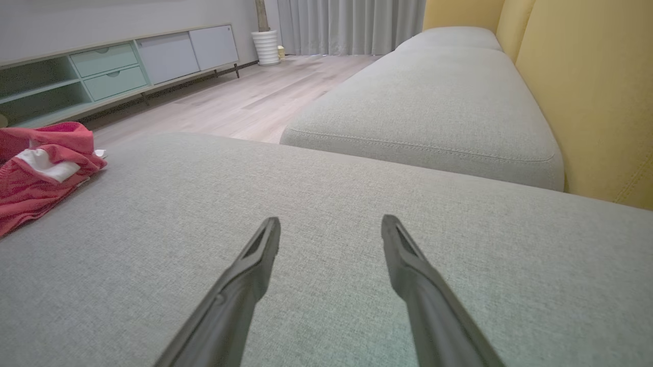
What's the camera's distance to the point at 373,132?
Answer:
Approximately 19.1 in.
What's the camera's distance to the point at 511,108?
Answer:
Approximately 19.7 in.
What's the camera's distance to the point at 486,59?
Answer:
Approximately 34.1 in.
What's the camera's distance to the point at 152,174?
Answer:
Approximately 13.3 in.
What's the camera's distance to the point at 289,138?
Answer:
Approximately 21.9 in.
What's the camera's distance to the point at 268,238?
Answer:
Approximately 3.7 in.
